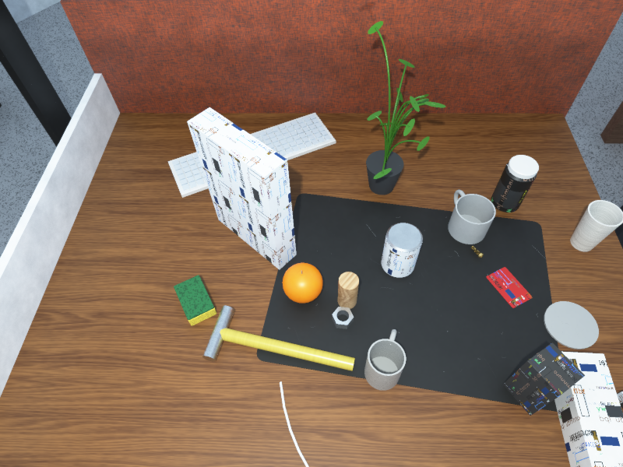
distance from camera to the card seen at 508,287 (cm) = 96.6
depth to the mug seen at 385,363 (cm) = 87.5
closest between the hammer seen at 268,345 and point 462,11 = hammer seen at 268,345
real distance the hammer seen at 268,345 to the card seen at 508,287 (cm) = 52.4
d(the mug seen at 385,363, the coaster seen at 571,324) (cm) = 38.9
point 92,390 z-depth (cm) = 86.3
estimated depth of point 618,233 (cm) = 169.4
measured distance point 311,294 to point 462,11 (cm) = 74.8
